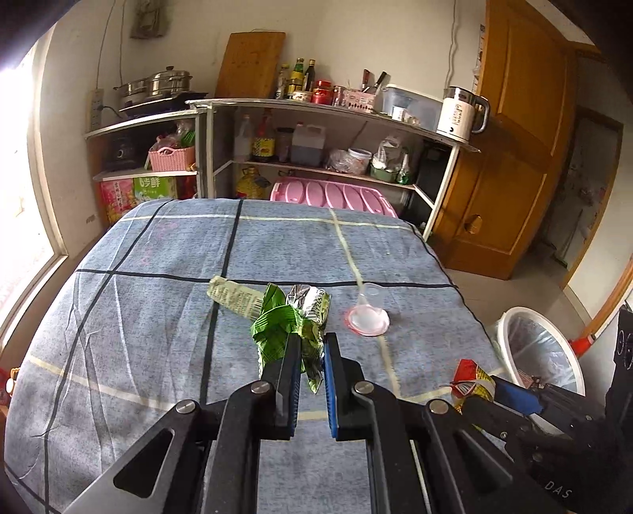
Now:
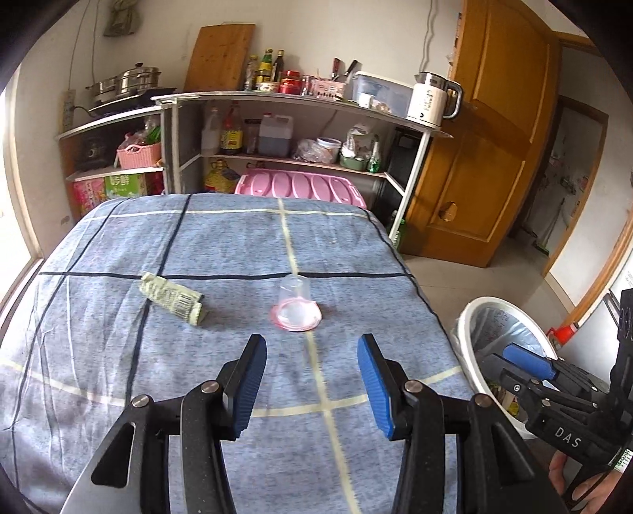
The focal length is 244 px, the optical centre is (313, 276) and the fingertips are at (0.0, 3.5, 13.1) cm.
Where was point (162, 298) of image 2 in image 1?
[234, 302]
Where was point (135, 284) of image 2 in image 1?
[197, 287]
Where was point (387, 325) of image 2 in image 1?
[444, 331]
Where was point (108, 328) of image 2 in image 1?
[171, 332]
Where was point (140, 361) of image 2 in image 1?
[213, 366]
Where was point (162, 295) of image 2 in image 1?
[235, 299]
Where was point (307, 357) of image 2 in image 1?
[381, 359]
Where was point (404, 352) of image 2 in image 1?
[459, 355]
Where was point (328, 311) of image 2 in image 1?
[394, 318]
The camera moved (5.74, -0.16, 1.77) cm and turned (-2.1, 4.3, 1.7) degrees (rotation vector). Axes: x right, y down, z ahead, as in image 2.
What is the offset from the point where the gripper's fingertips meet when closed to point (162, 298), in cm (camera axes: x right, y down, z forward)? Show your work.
Same point in image 1: (234, 302)
Lens distortion: too large to triangulate
Depth by eye ≈ 21.0 cm
Right of the camera ≈ -15.2 cm
Down from the camera ≈ 2.2 cm
Offset = (right, down, depth) - fingertips = (-15.2, 2.2, 21.0) - (0.0, 3.5, 13.1) = (-15.2, -1.3, 7.9) cm
Between the fingers? no
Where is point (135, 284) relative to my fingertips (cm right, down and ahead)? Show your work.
Same point in image 1: (197, 287)
Lens distortion: too large to triangulate
Depth by eye ≈ 23.1 cm
Right of the camera ≈ -21.0 cm
Down from the camera ≈ 1.0 cm
Offset = (right, down, depth) - fingertips = (-21.0, 1.0, 23.1) - (0.0, 3.5, 13.1) = (-21.0, -2.5, 10.0) cm
Between the fingers? no
